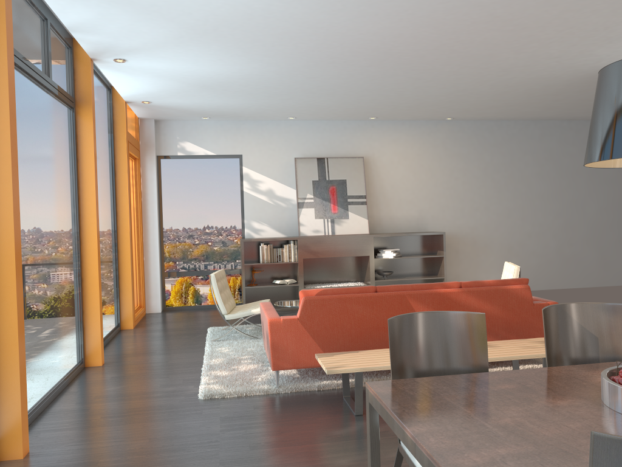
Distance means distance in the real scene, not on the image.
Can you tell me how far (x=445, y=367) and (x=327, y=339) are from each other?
2.00 m

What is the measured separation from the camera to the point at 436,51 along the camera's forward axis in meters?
5.64

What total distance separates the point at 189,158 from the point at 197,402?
18.0 ft

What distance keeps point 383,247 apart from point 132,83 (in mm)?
4918

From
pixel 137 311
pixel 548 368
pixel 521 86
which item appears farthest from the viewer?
pixel 137 311

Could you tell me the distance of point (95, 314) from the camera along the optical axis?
5517mm

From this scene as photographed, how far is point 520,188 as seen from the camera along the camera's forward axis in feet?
32.6

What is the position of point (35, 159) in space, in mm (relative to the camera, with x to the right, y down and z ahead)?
(-2214, -555, 4330)

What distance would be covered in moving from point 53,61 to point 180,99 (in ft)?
8.51

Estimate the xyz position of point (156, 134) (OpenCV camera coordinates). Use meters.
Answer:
(-2.55, -1.55, 8.88)

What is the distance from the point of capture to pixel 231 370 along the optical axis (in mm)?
5114

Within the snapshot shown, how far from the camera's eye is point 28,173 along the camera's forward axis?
4.17 meters

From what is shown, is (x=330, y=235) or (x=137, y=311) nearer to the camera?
(x=137, y=311)

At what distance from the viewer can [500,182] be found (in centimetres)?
987

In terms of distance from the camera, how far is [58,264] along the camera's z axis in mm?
4821

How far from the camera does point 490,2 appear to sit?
438cm

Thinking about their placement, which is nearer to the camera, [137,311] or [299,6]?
[299,6]

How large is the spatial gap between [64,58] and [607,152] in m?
5.02

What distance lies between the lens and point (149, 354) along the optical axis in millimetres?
5945

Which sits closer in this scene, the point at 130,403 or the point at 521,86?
the point at 130,403

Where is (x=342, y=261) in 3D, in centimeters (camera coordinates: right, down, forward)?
(52, 53, 873)

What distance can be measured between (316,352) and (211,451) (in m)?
1.36

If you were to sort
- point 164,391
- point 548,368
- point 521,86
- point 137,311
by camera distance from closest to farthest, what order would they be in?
point 548,368, point 164,391, point 521,86, point 137,311
